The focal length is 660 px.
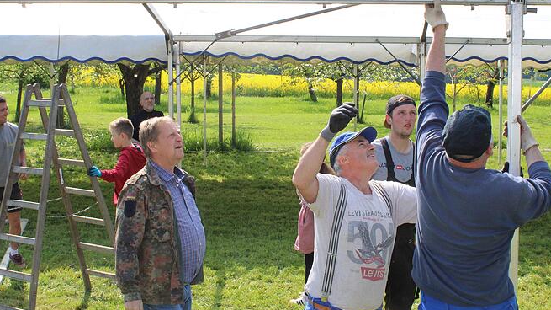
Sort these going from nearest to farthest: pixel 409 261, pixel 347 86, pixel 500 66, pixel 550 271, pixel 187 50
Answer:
1. pixel 409 261
2. pixel 550 271
3. pixel 187 50
4. pixel 500 66
5. pixel 347 86

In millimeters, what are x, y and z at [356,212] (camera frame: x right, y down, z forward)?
(355, 254, 2899)

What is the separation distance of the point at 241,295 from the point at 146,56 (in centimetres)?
361

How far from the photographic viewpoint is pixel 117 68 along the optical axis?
17.2 meters

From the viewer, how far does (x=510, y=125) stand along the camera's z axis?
327 centimetres

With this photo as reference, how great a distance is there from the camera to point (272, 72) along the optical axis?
4305cm

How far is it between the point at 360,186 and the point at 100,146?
46.3 ft

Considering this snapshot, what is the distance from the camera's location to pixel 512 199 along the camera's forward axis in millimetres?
2435

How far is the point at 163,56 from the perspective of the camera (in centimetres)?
813

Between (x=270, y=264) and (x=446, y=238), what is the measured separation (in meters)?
4.34

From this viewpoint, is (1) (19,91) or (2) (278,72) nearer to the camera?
(1) (19,91)

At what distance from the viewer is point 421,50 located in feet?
26.5

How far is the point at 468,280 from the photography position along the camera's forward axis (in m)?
2.56

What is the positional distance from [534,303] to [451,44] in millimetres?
3778

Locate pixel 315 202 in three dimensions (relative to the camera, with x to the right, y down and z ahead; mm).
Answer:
(176, 207, 2870)

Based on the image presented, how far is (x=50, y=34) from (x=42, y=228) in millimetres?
4095

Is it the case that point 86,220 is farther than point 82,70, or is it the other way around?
point 82,70

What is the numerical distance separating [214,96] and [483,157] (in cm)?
3417

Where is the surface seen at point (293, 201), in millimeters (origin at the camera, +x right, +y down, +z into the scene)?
(272, 717, 10123)

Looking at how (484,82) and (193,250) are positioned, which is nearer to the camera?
(193,250)

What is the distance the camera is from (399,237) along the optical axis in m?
3.96

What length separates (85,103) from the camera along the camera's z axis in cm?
3205

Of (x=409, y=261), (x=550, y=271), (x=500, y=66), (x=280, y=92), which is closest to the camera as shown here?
(x=409, y=261)
